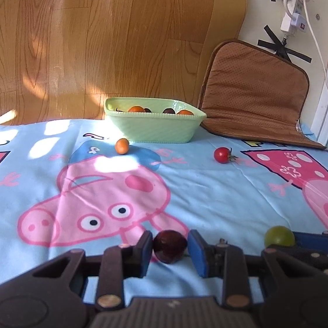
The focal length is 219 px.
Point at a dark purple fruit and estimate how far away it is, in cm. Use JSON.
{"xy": [169, 246], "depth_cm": 14.6}
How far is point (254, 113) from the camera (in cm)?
57.4
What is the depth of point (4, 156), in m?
0.259
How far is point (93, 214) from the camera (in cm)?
19.6
